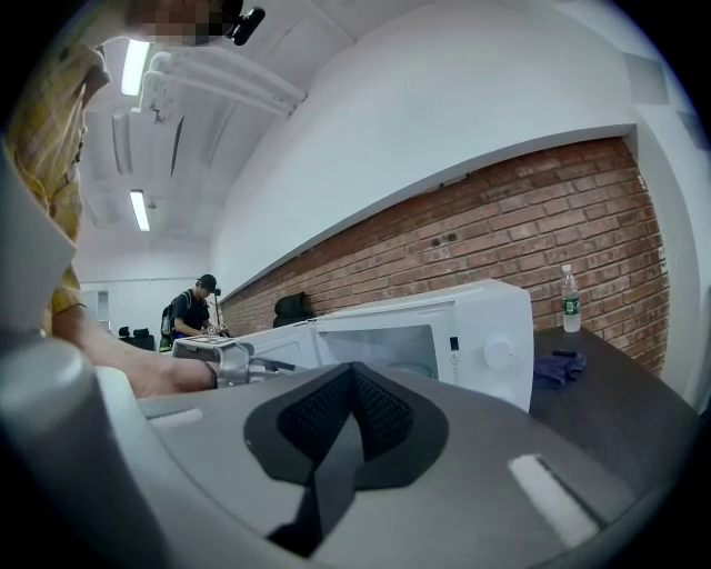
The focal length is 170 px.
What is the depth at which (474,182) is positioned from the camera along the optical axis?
1.802ft

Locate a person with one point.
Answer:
(200, 302)

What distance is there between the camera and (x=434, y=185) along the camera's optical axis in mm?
611

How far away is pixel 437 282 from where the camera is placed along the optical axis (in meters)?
0.684

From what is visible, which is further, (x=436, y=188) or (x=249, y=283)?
(x=249, y=283)

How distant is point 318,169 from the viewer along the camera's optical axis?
907mm

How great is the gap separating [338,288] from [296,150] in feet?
3.619

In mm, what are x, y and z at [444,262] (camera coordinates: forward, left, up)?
(659, -374, 82)

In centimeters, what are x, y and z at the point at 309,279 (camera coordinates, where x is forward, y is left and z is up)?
(120.7, 34.6, 2.1)

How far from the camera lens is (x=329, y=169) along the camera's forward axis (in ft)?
2.796

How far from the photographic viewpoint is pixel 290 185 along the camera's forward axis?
1.092 meters

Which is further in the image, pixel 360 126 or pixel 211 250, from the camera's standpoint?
pixel 211 250

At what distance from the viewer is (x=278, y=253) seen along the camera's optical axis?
4.026 ft

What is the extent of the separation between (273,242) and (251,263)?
0.557 m

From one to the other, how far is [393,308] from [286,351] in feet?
0.852

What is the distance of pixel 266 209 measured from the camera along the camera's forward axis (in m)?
1.338

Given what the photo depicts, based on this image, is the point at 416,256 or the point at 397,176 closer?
the point at 397,176

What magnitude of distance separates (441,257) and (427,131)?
54.1 centimetres
